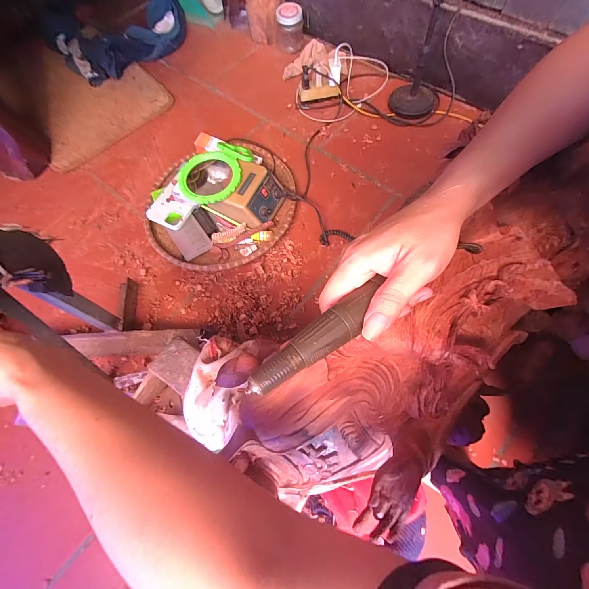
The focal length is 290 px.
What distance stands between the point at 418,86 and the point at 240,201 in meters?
0.552

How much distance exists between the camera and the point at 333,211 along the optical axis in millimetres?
644

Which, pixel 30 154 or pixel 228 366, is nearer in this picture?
pixel 228 366

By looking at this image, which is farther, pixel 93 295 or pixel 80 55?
pixel 80 55

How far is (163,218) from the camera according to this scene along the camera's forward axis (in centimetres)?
60.5

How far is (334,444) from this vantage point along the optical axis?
233 mm

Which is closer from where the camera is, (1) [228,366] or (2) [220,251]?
(1) [228,366]

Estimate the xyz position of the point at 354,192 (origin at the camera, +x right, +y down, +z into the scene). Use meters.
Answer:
(0.136, -0.232, 0.659)

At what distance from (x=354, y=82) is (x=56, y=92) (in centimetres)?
82.8

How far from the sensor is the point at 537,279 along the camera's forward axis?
296 millimetres

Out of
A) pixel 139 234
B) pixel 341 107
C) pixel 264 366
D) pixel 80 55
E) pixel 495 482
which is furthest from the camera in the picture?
pixel 80 55

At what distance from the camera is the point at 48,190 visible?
702 mm

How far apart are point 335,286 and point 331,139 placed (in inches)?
24.66

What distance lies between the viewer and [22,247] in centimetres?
32.0

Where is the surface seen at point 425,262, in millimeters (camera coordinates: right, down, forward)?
(84, -20, 185)

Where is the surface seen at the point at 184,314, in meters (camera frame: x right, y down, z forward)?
(-0.220, 0.039, 0.579)

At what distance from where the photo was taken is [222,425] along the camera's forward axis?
13.95 inches

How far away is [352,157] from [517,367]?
546 millimetres

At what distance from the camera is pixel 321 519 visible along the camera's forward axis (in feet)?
0.975

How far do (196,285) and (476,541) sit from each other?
553 mm

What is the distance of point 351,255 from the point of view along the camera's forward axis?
0.205 metres

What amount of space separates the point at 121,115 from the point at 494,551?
1.039 meters

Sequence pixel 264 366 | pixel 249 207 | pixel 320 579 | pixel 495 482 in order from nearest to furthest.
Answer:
pixel 320 579 → pixel 264 366 → pixel 495 482 → pixel 249 207
